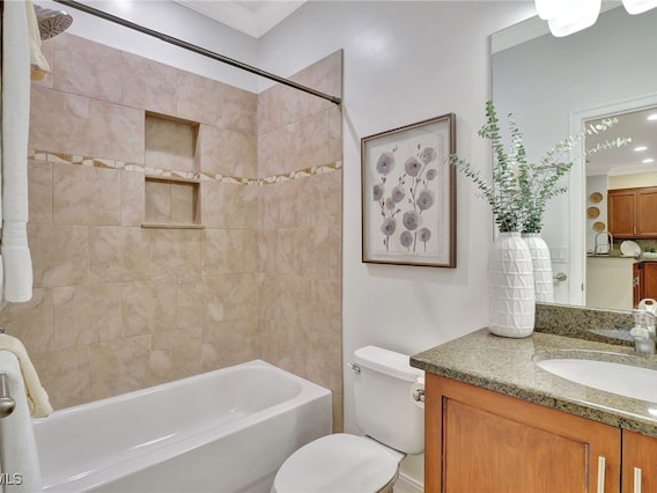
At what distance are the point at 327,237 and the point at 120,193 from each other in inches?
46.6

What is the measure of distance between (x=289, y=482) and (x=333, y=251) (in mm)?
1138

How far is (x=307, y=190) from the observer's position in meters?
2.25

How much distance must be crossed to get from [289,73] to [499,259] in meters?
1.79

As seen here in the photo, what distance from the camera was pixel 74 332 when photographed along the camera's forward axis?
6.14 feet

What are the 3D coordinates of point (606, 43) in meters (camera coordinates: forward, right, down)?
(1.26, 0.92, -0.67)

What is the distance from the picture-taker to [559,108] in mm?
1365

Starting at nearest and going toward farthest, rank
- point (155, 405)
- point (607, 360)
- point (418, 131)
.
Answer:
point (607, 360), point (418, 131), point (155, 405)

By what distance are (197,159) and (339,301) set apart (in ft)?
4.17

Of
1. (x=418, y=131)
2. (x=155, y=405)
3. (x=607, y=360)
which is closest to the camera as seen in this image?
(x=607, y=360)

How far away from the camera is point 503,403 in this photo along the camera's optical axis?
923 millimetres

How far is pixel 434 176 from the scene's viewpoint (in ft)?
5.45

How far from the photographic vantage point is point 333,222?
2105 mm

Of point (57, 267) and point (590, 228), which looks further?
point (57, 267)

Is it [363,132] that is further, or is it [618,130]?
[363,132]

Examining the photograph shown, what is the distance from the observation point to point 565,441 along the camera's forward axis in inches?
32.9

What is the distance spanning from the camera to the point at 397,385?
1.56 m

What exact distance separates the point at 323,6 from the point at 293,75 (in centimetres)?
42

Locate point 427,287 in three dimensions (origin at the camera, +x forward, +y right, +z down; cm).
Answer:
(170, 45, 19)

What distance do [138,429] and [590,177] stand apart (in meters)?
2.43

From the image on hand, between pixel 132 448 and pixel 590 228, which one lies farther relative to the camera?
pixel 132 448

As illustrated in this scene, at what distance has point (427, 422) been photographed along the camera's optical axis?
1.07 m

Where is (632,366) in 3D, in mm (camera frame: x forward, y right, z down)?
(1085, 857, 339)
